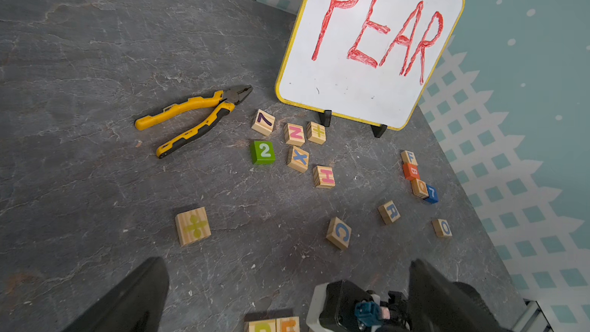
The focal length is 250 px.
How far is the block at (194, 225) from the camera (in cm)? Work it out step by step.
True span: about 3.1 cm
Edge pixels: (177, 230), (207, 222)
Span in pixels = sqrt((207 - 177)^2 + (230 - 222)^2) = 31 px
Depth = focal length * true span / span in pixels = 250 * 3.1 / 31 = 25.0 cm
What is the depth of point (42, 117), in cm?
25.8
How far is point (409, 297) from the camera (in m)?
0.093
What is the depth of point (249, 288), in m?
0.280
